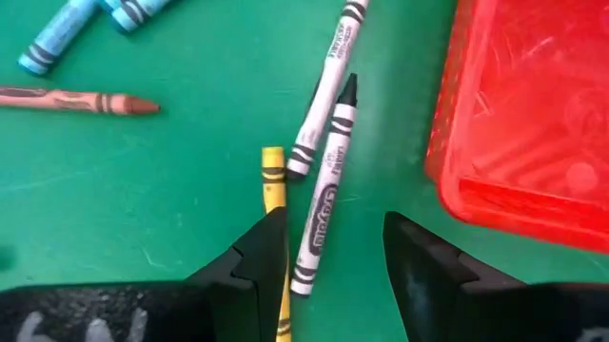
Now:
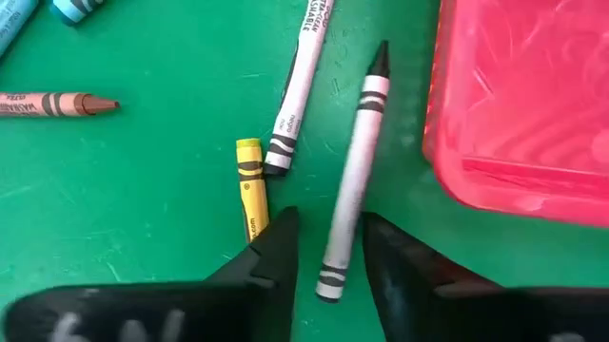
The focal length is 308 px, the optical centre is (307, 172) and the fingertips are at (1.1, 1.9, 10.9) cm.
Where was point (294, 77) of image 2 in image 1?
[317, 96]
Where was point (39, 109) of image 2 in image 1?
[93, 107]
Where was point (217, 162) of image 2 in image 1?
[245, 165]
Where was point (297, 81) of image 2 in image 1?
[320, 100]
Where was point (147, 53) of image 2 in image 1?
[189, 65]
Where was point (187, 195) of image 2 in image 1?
[216, 191]
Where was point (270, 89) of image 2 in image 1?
[298, 104]
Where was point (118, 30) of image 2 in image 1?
[164, 42]
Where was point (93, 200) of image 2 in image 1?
[131, 191]
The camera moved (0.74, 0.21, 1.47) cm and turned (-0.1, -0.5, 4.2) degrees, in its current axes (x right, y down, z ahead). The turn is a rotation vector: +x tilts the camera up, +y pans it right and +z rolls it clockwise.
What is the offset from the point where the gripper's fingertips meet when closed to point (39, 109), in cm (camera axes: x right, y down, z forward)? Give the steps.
Same point in image 1: (93, 107)
Lens distortion: small
With the camera's turn undone = (93, 107) rotated by (0.1, 0.5, -4.2) degrees = (93, 122)
Parallax in x = 93 - 39 = 54 px
Pixels from centre = 93 - 307 = -214 px
Depth = (focal length * move right - pixels from centre * move ahead) / parallax = (308 * 0.74 - (-214) * 1.47) / 54 = (227.92 - (-314.58)) / 54 = 542.5 / 54 = 10.0 cm
Right of the camera = (x - centre x) * depth / focal length = (39 - 307) * 10.0 / 308 = -8.7 cm
Down from the camera = (y - centre y) * depth / focal length = (109 - 172) * 10.0 / 308 = -2.0 cm
Offset = (right, down, depth) - fingertips = (-8.7, -2.0, 10.0) - (1.1, 1.9, 10.9) = (-9.8, -3.9, -0.9) cm
Between the fingers? no
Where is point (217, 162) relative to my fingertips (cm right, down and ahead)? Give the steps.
Same point in image 1: (245, 165)
Lens distortion: small
With the camera's turn undone = (245, 165) rotated by (0.1, 0.5, -4.2) degrees = (247, 169)
Parallax in x = 247 - 217 = 30 px
Pixels from centre = 247 - 307 = -60 px
Depth = (focal length * move right - pixels from centre * move ahead) / parallax = (308 * 0.74 - (-60) * 1.47) / 30 = (227.92 - (-88.2)) / 30 = 316.12 / 30 = 10.5 cm
Right of the camera = (x - centre x) * depth / focal length = (217 - 307) * 10.5 / 308 = -3.1 cm
Down from the camera = (y - centre y) * depth / focal length = (162 - 172) * 10.5 / 308 = -0.3 cm
Offset = (right, down, depth) - fingertips = (-3.1, -0.3, 10.5) - (1.1, 1.9, 10.9) = (-4.2, -2.2, -0.4) cm
Between the fingers? no
